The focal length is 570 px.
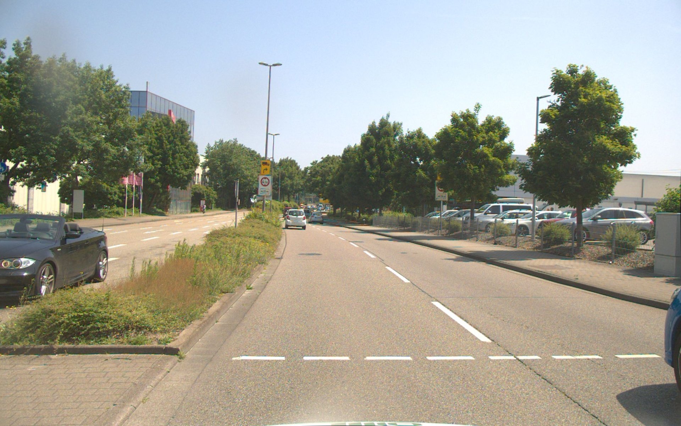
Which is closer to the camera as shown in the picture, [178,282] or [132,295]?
[132,295]

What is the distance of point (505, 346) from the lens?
6668 millimetres

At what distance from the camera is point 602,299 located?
1052cm

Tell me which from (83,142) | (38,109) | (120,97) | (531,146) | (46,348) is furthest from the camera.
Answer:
(120,97)

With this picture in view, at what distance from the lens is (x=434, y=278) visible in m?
13.5

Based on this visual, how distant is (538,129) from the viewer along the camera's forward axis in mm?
20327

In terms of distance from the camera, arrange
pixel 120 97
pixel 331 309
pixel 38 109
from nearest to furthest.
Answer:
1. pixel 331 309
2. pixel 38 109
3. pixel 120 97

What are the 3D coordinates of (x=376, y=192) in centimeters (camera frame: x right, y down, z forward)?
(333, -178, 6341)

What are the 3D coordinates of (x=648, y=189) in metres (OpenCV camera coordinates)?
(37.42, -2.39, 70.75)

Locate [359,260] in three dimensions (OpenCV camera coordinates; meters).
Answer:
(0.42, 1.53, 18.26)

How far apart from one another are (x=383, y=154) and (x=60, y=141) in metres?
34.0

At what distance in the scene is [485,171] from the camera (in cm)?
3164

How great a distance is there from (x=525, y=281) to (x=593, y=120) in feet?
29.4

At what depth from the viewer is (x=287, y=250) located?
2170 centimetres

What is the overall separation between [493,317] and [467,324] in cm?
69

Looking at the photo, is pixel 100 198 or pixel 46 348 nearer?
pixel 46 348

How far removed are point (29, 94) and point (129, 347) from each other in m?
38.9

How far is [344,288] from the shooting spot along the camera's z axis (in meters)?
11.5

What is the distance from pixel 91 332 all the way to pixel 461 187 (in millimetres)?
27977

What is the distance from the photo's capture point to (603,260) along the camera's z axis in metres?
17.4

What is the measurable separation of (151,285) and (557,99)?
17.2 meters

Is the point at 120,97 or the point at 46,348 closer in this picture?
the point at 46,348

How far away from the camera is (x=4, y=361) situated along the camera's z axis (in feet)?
18.1
